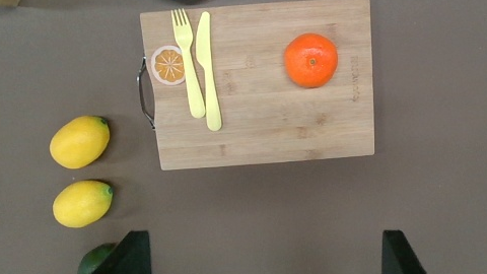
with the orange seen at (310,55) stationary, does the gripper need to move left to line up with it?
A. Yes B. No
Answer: B. No
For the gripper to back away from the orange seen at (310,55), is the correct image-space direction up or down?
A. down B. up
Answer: A. down
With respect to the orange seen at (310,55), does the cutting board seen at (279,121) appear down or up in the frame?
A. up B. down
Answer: B. down
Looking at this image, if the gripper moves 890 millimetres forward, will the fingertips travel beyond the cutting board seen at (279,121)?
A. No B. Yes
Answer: B. Yes
